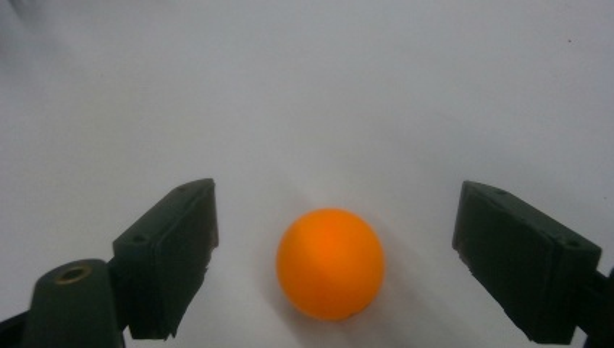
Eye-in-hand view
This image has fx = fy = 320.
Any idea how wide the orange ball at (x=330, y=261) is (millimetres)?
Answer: 40
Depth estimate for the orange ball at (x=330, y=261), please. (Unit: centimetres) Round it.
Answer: 11
